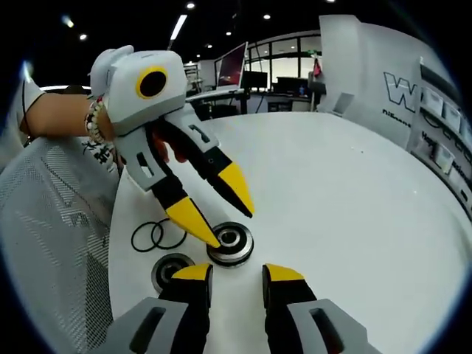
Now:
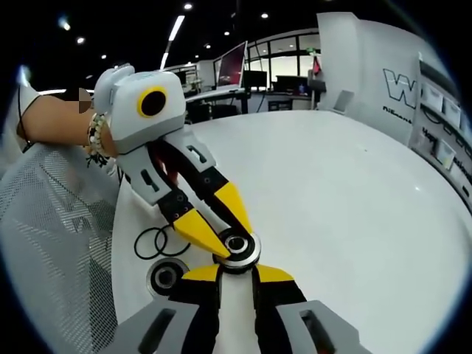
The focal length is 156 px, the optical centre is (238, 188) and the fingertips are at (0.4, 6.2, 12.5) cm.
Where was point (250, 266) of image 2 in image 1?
[242, 260]
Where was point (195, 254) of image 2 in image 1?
[190, 247]
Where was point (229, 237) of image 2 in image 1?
[223, 231]
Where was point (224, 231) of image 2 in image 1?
[218, 225]
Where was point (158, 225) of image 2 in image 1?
[155, 219]
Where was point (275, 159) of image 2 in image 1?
[272, 158]
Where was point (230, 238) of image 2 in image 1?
[223, 232]
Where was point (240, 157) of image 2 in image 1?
[238, 155]
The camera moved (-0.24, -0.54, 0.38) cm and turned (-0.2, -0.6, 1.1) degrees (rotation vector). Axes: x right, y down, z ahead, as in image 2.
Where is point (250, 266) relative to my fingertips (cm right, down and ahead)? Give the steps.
Match in image 1: (242, 260)
Lens distortion: small
With the camera's turn undone = (242, 260) rotated by (0.2, 0.6, -1.1) degrees = (245, 259)
Disparity in y = 259 - 266 = -7 px, too small to triangulate
Depth: about 12.0 cm
Right of the camera: about 1.0 cm
Down from the camera: about 6.6 cm
From the fingertips = (right, down, depth) - fingertips = (1.0, 6.6, 12.0) - (0.4, 6.2, 12.5) = (0.6, 0.4, -0.5) cm
If I closed now, would that point be between the fingertips? yes
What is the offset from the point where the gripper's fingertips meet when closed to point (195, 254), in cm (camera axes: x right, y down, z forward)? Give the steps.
Match in image 1: (190, 247)
Lens distortion: small
With the camera's turn undone = (190, 247) rotated by (0.2, 0.6, -1.1) degrees = (193, 247)
Disparity in y = 247 - 254 = -7 px, too small to triangulate
Depth: about 14.1 cm
Right of the camera: about -4.2 cm
Down from the camera: about 6.5 cm
From the fingertips = (right, down, depth) - fingertips = (-4.2, 6.5, 14.1) - (0.4, 6.2, 12.5) = (-4.6, 0.3, 1.6) cm
If I closed now, would that point be between the fingertips? no
